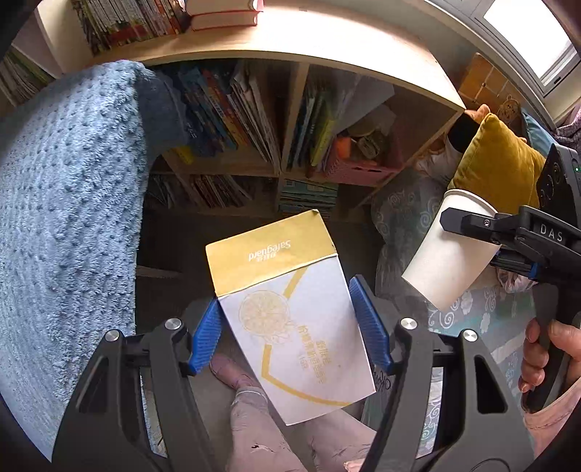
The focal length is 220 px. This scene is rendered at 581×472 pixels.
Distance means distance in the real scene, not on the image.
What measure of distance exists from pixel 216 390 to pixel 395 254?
2.719 feet

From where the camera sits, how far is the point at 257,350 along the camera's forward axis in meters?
0.098

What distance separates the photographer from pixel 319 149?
17.05 inches

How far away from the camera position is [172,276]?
68.5cm

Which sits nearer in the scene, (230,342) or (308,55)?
(308,55)

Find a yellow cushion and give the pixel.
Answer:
[498, 163]

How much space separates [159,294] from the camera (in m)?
0.739

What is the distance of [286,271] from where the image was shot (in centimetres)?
10.2

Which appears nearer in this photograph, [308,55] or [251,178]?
[308,55]

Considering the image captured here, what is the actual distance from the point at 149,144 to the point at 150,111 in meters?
0.056

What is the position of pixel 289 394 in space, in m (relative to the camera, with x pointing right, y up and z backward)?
(-0.001, -0.089, -0.096)

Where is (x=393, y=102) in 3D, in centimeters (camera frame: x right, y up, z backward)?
(25.9, 32.1, -46.1)

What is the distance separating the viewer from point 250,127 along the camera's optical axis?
417 mm

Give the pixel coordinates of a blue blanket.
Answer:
(62, 203)

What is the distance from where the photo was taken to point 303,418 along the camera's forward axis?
0.305 ft

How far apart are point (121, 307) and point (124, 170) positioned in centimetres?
17.7

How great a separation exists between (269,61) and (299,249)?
0.363 metres

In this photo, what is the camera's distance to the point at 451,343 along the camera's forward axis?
0.209 feet

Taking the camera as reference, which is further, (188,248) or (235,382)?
(188,248)
